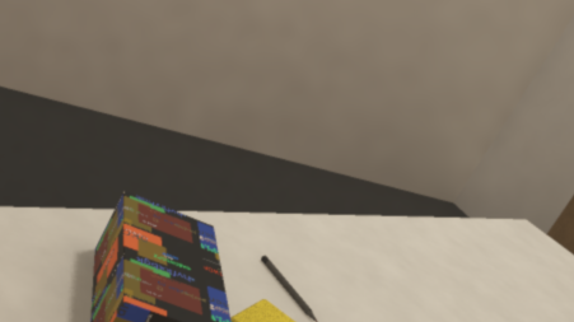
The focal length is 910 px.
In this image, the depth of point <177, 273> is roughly 0.710 metres.
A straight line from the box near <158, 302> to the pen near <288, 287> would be 0.290 metres long.
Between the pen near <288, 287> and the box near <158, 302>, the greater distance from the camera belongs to the pen.
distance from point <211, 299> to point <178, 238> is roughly 0.083 metres
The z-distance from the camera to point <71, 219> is 0.840 metres.
